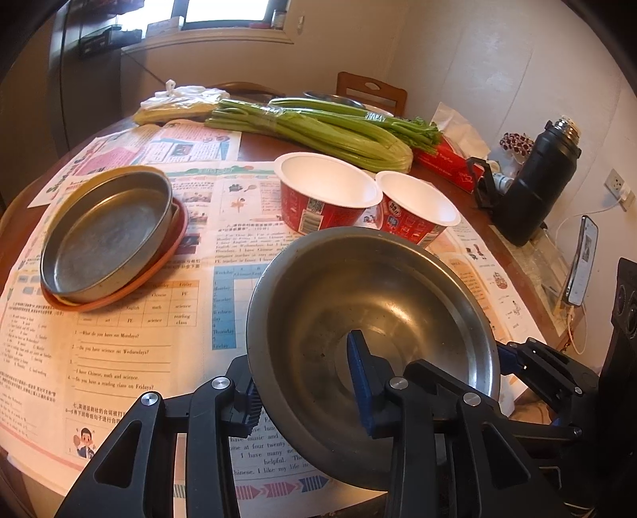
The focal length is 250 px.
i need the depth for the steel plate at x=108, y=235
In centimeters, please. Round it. Around 15 centimeters.
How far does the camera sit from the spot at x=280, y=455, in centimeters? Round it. The depth is 12 centimeters.
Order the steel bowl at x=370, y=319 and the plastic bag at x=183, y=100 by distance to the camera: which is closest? I'd say the steel bowl.
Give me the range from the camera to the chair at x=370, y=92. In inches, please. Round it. 40 inches, roughly.
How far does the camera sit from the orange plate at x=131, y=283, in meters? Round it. 0.13 meters or so.
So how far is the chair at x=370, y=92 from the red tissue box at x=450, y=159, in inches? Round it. Estimated: 36 inches.
